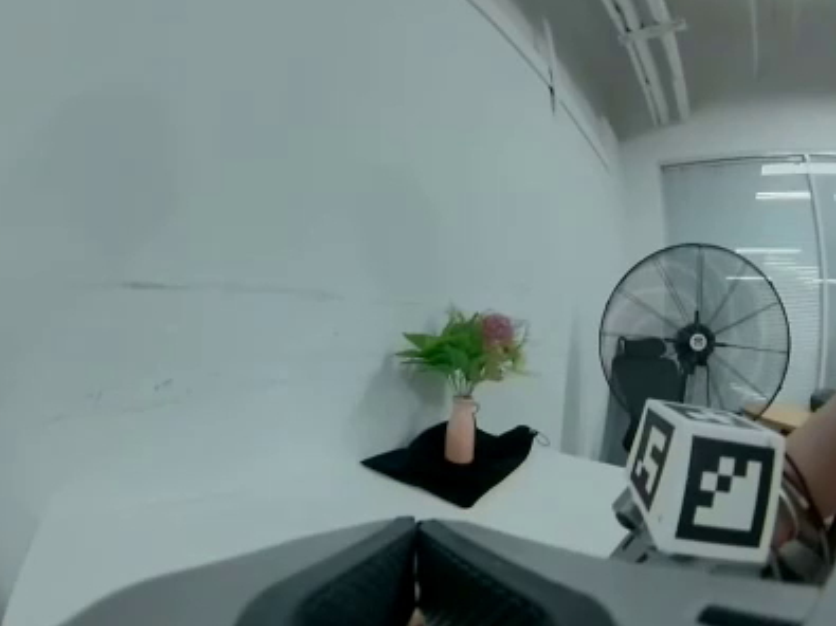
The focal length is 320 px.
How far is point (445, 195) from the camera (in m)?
0.695
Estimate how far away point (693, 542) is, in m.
0.112
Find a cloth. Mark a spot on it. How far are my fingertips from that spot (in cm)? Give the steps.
Where the fingertips would meet: at (445, 508), depth ≈ 11.0 cm
Cloth: at (420, 464), depth ≈ 57.6 cm
Forward = object depth − fingertip depth = 57.6 − 11.0 = 46.6 cm
Right of the fingertips ≈ -1.4 cm
Down from the fingertips ≈ 13.6 cm
Straight-line distance = √(forward² + right² + down²) = √(46.6² + (-1.4)² + 13.6²) = 48.6 cm
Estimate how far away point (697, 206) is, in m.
1.743
